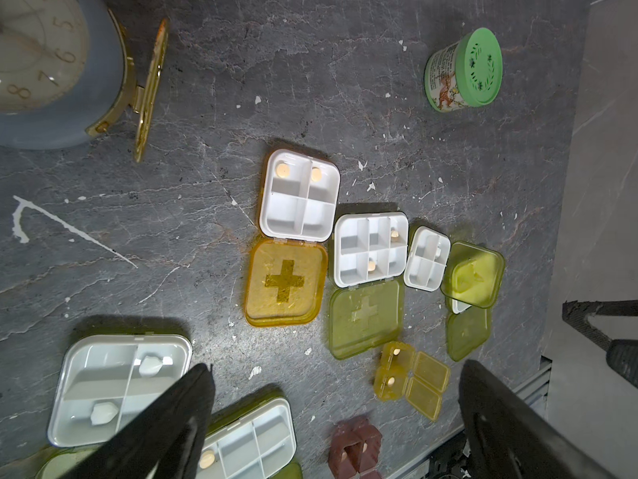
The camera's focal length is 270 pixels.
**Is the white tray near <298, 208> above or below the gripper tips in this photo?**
Above.

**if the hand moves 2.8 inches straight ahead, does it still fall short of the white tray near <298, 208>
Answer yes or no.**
Yes.

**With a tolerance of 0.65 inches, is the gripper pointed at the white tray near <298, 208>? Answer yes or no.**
No.

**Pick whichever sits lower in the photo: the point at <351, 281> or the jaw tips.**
The jaw tips.

